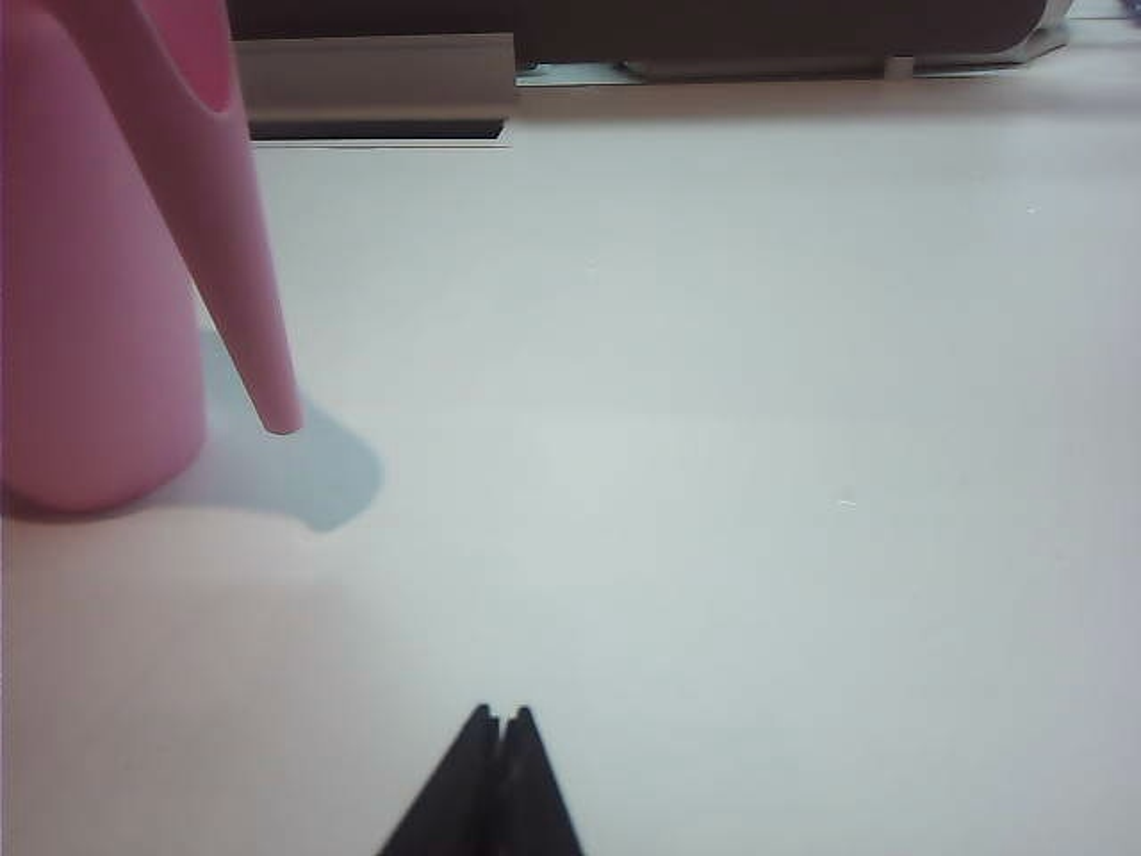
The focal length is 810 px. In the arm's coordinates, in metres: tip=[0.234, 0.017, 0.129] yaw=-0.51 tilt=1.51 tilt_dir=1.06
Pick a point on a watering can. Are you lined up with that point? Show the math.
Watering can: at (98, 266)
Going straight down, the gripper lands: below the picture
Gap right in the picture ≈ -0.141 m
Gap up in the picture ≈ 0.168 m
Picture right, in the arm's axes = (cos(yaw), sin(yaw)) = (cos(-0.51), sin(-0.51)) = (0.873, -0.488)
Picture up, in the arm's axes = (-sin(yaw), cos(yaw)) = (0.488, 0.873)
Move = gap right * picture right + gap up * picture up = -0.141 * (0.873, -0.488) + 0.168 * (0.488, 0.873) = (-0.041, 0.215) m
Target = tip + move = (0.234, 0.017) + (-0.041, 0.215) = (0.193, 0.232) m
Length of the move = sqrt((-0.041)^2 + 0.215^2) = 0.219 m
Lined up (within 0.02 m)? 0.219 >= 0.02, so no
